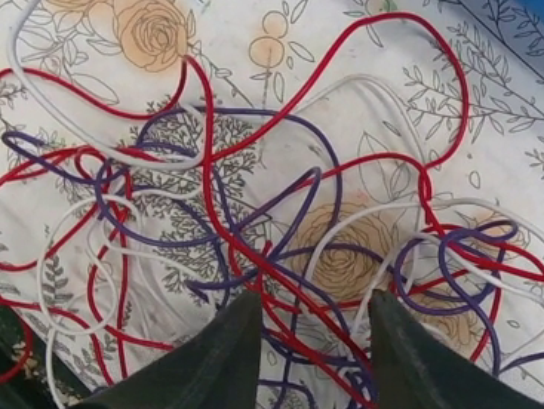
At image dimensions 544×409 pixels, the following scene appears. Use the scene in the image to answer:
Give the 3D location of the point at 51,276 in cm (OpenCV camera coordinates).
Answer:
(-8.5, 2.8, 23.1)

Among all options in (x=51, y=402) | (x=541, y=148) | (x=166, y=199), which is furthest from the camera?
(x=51, y=402)

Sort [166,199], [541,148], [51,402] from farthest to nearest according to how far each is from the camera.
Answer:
[51,402], [166,199], [541,148]

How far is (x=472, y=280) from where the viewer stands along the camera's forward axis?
0.201 metres

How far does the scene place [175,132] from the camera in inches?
8.62

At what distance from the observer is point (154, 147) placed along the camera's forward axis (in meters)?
0.220

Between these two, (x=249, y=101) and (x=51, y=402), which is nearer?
(x=249, y=101)

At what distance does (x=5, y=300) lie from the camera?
234 millimetres

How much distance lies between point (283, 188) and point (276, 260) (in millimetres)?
26

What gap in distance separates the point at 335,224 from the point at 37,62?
12.7 centimetres

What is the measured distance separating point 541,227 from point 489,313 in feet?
0.116

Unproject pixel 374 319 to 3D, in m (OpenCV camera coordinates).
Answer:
(0.021, 0.023, 0.117)

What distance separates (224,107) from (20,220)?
9.1 cm

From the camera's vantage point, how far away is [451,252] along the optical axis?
19.9 cm

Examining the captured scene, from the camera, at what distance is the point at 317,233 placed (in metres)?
0.210

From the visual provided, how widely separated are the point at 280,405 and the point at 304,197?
7.8 cm

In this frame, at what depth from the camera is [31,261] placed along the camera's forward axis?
0.232 m

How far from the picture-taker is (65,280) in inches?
9.04

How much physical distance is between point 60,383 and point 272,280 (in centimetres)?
9.9

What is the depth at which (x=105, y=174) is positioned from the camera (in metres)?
0.224

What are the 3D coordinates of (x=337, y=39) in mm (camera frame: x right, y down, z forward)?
(23, -58, 207)

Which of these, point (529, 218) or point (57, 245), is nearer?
point (529, 218)

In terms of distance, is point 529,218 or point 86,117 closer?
point 529,218
